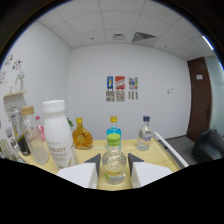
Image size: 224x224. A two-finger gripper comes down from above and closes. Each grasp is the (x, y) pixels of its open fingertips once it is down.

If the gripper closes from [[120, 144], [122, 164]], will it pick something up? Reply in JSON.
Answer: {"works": true}

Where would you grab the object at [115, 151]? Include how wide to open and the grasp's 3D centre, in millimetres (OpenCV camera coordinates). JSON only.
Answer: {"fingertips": [[94, 157], [134, 151]], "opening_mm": 59, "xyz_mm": [5, 61, 114]}

